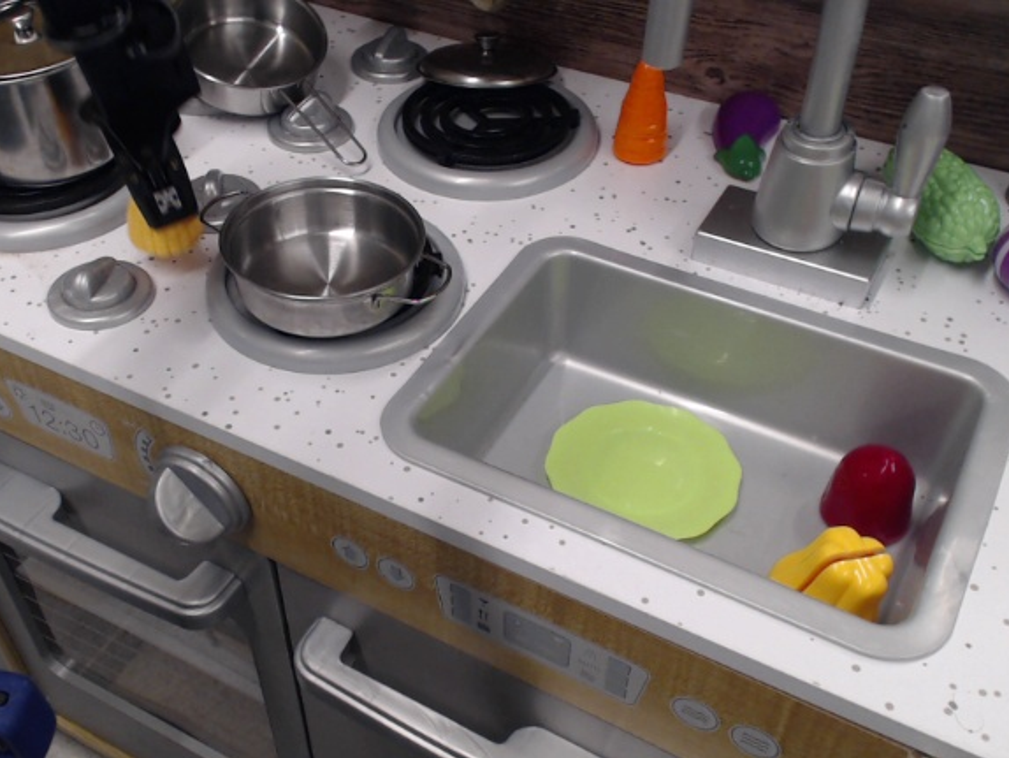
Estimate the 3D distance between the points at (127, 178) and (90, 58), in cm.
5.5
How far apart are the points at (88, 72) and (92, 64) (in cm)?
0.4
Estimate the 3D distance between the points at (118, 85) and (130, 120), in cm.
1.8
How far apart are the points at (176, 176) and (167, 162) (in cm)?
0.9
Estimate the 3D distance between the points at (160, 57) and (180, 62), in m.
0.009
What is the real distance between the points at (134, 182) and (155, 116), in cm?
3.2
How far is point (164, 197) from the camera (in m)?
0.490
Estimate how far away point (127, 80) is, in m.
0.479
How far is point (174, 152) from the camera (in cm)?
49.9
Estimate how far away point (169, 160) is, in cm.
49.9
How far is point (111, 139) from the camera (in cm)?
53.4
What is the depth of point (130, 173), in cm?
49.5
